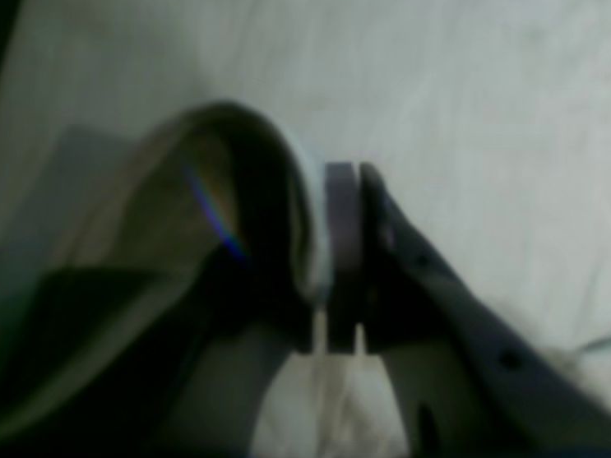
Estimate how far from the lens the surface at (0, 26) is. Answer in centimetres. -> 10.2 cm
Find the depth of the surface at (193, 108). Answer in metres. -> 0.118 m
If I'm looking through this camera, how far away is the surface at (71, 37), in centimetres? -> 10.9 cm
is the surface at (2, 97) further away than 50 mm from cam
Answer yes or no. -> yes
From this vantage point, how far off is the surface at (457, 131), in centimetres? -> 18.4 cm
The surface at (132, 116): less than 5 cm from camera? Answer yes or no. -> no
